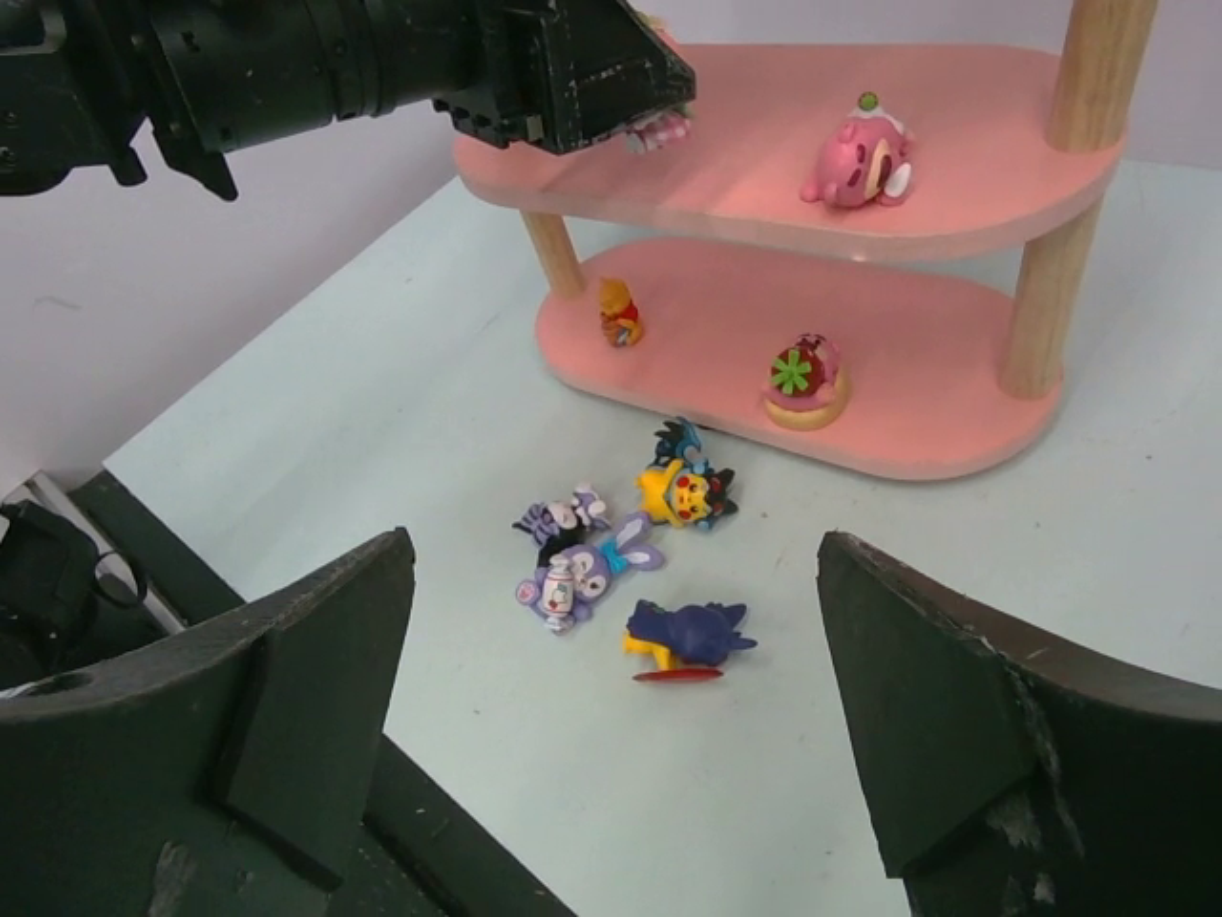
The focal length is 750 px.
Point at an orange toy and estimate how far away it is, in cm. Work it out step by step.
Pixel: (615, 314)
Endpoints: (610, 279), (626, 344)
Span in the image = √((626 - 610)² + (344 - 279)²) = 67 px
True span ≈ 5.0 cm
Distance = focal length · true span / span in the image = 750 · 5.0 / 67 = 56.0 cm
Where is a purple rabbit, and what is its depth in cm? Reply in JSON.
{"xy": [583, 572], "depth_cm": 45.2}
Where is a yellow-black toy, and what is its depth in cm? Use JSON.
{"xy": [688, 488], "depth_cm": 46.1}
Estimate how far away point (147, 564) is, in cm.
59.8
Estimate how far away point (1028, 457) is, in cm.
45.8
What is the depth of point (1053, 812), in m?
0.068
